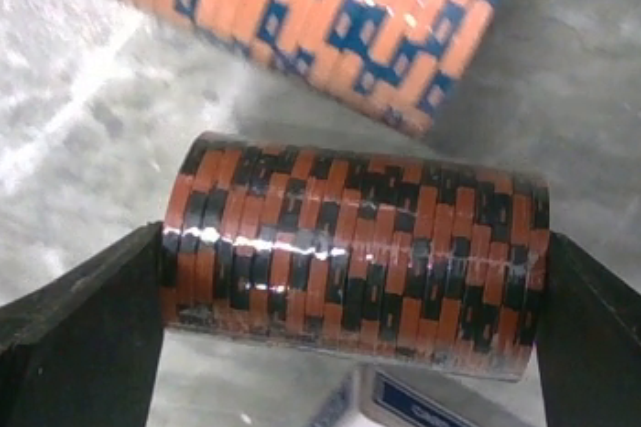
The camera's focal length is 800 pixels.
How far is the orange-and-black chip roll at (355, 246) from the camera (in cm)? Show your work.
Actual size ≈ 3.5 cm
Edges: (339, 351), (370, 154)
Apparent size = √((370 − 339)² + (351 − 154)²) = 199 px
Distance = focal length × actual size ÷ apparent size = 800 × 3.5 ÷ 199 = 14.1 cm
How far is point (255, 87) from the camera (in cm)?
16.7
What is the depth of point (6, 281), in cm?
19.1
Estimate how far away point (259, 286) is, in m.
0.133
